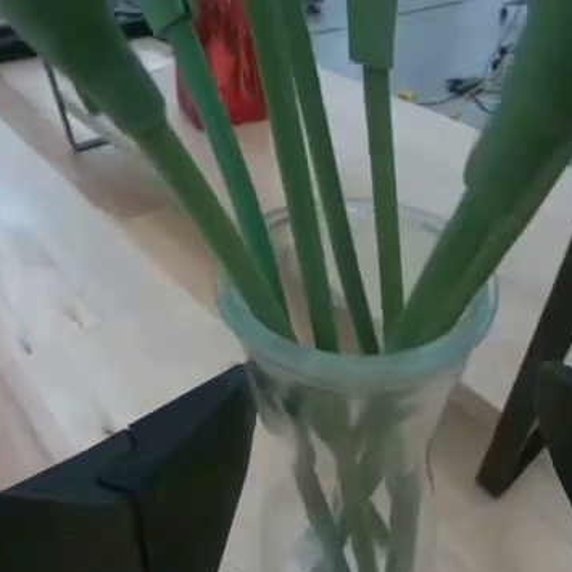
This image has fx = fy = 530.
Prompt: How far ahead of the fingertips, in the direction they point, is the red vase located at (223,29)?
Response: 10.6 inches

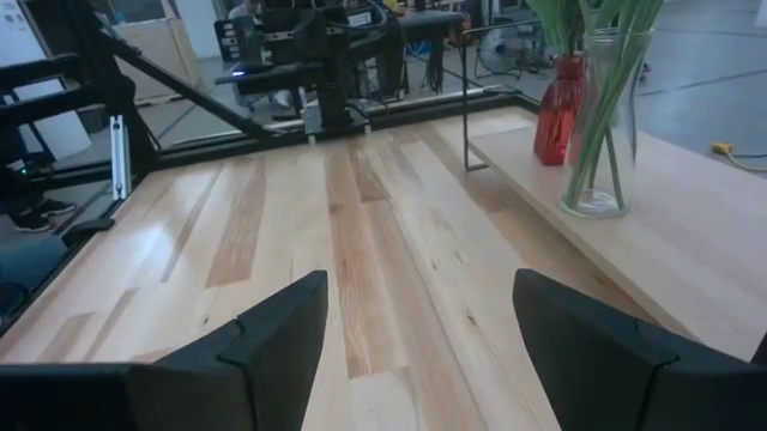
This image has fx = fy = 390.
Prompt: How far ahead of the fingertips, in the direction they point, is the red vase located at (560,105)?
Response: 12.8 inches

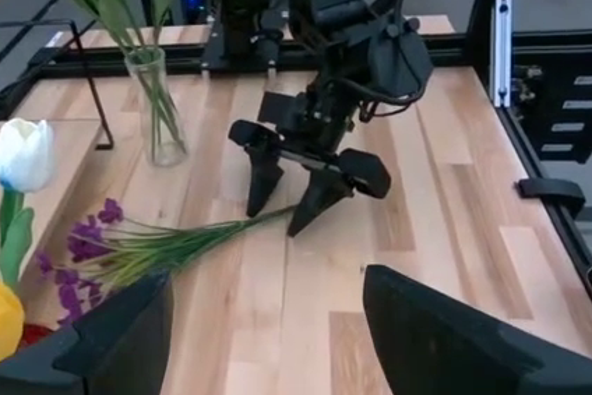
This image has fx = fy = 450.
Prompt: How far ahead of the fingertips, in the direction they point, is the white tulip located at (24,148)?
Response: 6.5 inches

